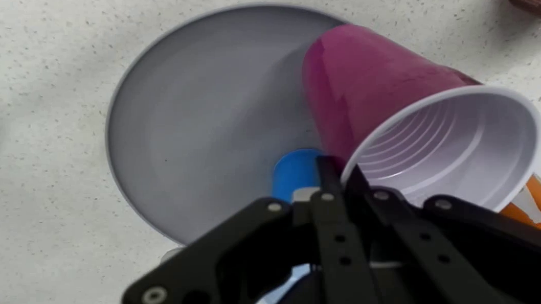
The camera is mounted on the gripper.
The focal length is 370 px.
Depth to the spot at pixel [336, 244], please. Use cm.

roughly 9.5 centimeters

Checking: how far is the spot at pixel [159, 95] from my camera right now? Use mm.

roughly 292 millimeters

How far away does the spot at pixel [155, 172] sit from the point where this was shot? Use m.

roughly 0.338 meters

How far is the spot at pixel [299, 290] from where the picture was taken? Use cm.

roughly 8.9 centimeters

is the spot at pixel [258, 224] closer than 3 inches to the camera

no

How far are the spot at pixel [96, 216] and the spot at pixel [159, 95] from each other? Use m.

roughly 0.159 meters

